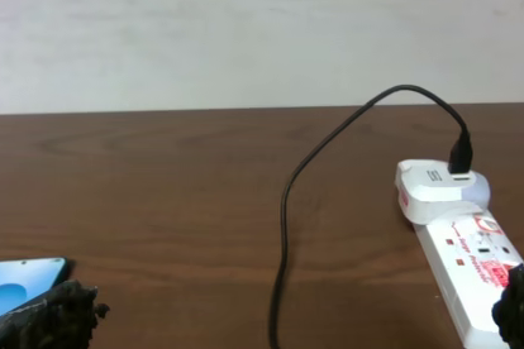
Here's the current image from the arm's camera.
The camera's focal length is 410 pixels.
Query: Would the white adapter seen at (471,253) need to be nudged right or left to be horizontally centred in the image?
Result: left
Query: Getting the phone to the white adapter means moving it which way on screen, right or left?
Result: right
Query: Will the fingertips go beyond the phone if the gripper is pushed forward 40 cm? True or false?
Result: true
